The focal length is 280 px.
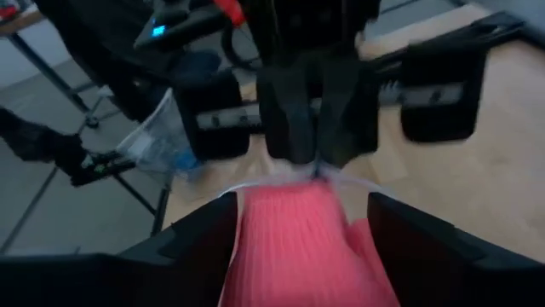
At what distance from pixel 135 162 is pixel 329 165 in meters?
0.424

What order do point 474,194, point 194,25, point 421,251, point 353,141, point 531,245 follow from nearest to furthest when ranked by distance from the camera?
1. point 421,251
2. point 353,141
3. point 531,245
4. point 474,194
5. point 194,25

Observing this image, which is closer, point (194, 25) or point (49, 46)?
point (194, 25)

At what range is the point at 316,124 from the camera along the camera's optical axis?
0.131m

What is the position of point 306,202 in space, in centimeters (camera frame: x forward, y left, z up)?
(10.1, -1.1, -1.7)

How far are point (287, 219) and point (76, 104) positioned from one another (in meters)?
3.088

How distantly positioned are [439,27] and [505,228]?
0.483 m

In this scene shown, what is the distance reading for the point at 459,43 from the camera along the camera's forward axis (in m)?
0.160

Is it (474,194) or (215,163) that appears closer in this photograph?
(474,194)

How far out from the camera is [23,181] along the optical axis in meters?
2.432

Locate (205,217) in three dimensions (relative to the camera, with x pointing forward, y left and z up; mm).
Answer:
(81, 20, -18)

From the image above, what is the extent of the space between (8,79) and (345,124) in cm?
505.0

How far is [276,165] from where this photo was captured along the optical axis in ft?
1.651

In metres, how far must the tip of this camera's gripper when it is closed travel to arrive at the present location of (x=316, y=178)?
0.014

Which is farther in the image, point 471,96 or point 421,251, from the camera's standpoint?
point 471,96

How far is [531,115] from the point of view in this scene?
403mm

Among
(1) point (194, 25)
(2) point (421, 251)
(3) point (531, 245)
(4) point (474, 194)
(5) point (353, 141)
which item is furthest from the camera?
(1) point (194, 25)

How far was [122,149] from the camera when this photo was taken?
44.4cm

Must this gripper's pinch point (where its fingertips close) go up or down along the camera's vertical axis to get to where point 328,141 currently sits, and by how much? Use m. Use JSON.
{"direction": "up", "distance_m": 0.024}

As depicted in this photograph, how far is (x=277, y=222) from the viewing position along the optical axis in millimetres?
94

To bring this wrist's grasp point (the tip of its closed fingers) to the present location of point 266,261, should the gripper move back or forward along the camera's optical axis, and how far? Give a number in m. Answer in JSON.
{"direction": "back", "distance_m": 0.026}

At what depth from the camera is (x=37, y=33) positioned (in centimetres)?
300.3

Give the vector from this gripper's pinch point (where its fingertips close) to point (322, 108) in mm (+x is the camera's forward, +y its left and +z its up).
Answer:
(27, -13, 41)

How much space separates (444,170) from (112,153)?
28.04 inches

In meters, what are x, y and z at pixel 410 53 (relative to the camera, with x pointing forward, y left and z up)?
(0.169, -0.083, 0.062)

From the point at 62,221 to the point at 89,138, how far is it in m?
0.865

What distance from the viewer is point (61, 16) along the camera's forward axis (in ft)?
1.349
